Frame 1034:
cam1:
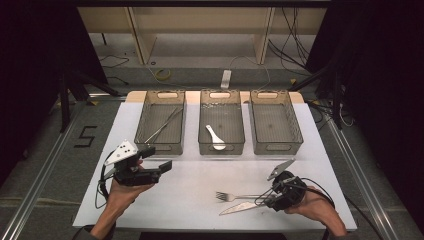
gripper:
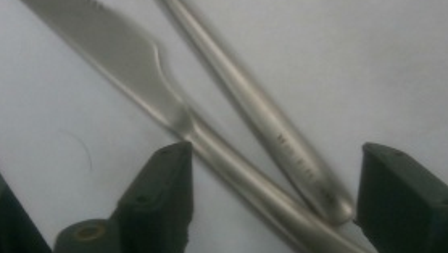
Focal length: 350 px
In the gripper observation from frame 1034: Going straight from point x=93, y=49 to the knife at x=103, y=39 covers 0.6 centimetres.
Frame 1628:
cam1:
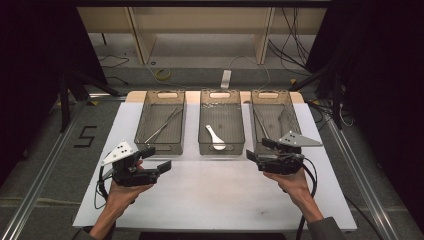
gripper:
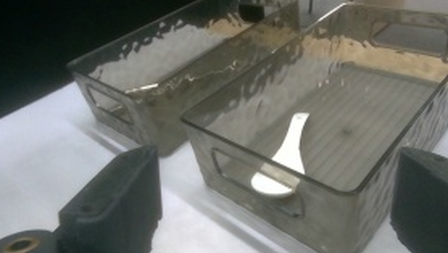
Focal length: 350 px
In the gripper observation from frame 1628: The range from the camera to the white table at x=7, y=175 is 40.4 centimetres.
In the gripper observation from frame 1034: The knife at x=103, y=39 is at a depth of 14.1 centimetres.
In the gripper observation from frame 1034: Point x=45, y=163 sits 13.9 centimetres from the camera.
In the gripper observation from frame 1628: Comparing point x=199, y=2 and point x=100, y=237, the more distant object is point x=199, y=2.
